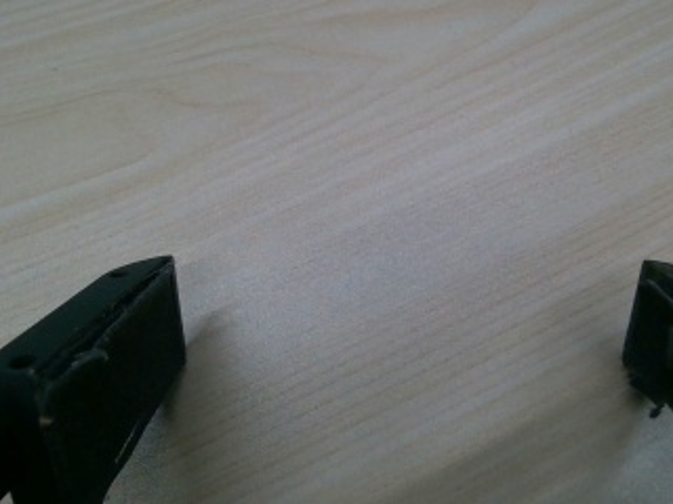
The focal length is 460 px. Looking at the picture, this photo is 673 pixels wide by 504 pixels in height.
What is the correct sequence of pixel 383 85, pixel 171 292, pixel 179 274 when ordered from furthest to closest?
pixel 383 85
pixel 179 274
pixel 171 292

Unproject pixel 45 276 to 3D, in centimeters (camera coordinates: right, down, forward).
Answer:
(-6.9, 0.6, 11.2)

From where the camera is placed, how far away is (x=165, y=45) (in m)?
0.14

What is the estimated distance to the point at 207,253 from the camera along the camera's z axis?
0.366ft

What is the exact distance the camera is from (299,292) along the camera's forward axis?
0.347 feet

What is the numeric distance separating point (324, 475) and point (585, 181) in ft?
0.31

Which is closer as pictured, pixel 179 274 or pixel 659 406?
pixel 659 406

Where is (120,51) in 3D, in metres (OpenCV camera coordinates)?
(-0.066, -0.062, 0.144)

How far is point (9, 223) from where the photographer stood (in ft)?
0.39

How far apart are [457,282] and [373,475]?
4.5 centimetres

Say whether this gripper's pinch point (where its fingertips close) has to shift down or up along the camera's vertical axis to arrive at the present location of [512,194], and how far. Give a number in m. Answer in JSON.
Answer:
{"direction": "up", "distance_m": 0.022}

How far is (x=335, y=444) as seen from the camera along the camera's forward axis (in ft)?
0.30

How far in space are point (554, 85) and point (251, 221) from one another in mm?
94

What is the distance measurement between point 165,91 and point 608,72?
130 millimetres

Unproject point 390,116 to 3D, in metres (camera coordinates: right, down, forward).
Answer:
(0.015, -0.038, 0.127)

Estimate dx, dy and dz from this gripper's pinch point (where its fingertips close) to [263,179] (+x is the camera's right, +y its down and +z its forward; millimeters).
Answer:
(-35, -26, 7)

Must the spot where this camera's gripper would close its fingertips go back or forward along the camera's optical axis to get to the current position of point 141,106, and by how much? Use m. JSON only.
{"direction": "forward", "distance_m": 0.021}

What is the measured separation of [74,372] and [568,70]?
0.465 ft

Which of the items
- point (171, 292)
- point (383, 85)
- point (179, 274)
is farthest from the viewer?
point (383, 85)

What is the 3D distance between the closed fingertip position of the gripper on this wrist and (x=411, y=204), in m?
0.02

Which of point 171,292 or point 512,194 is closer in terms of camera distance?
point 171,292

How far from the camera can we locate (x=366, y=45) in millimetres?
139

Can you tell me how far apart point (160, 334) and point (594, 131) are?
118 millimetres

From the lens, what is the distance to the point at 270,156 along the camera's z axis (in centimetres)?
12.3

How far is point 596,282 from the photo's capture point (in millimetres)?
102

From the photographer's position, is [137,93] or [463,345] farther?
[137,93]

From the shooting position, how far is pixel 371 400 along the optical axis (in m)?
0.09
